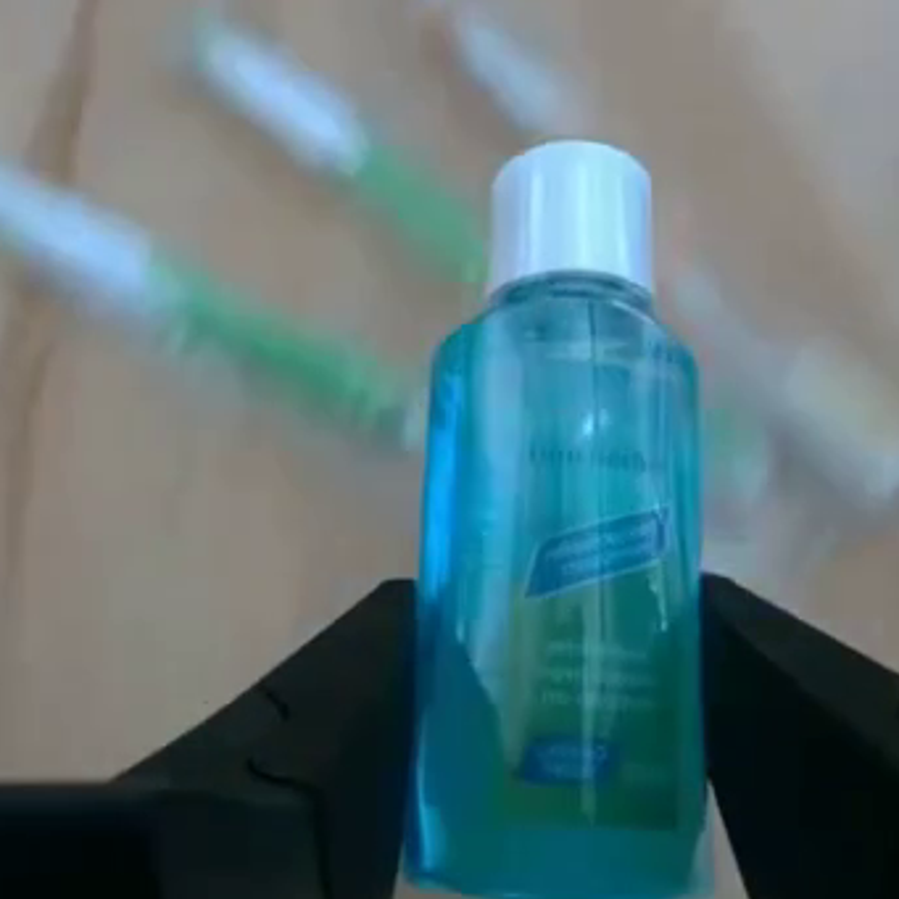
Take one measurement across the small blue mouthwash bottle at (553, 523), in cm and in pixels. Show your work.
Actual span ≈ 3.3 cm
Endpoints: (423, 523), (702, 523)
Span in pixels = 702 - 423 = 279 px
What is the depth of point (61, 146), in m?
0.204
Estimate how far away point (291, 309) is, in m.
0.185
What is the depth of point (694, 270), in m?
0.208
